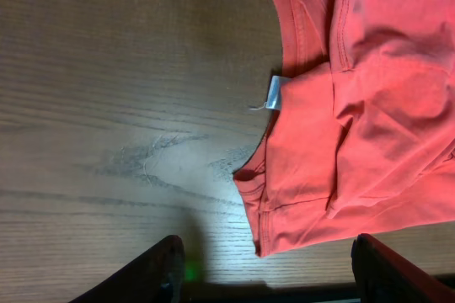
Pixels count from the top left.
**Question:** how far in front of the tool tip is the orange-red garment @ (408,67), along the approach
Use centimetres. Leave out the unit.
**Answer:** 20

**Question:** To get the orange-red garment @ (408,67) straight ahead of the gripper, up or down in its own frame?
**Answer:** up

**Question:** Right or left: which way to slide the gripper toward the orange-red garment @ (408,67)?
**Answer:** right

